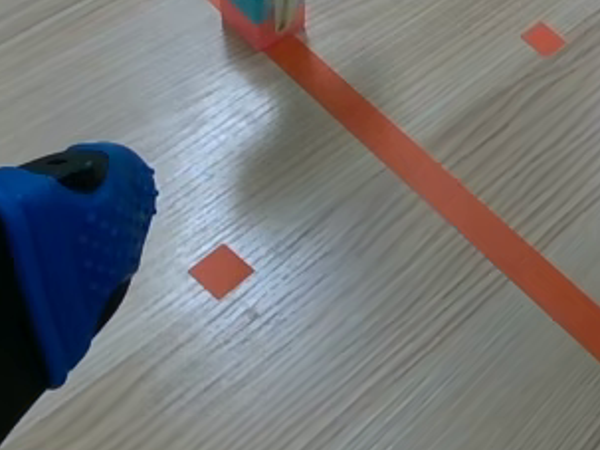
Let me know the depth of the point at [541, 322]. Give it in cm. 33.1
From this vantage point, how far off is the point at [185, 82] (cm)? 39.7
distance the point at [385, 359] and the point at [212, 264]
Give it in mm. 85
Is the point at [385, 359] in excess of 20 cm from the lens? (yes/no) Yes.
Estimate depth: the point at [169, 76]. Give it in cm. 39.9
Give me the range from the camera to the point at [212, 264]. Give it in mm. 346
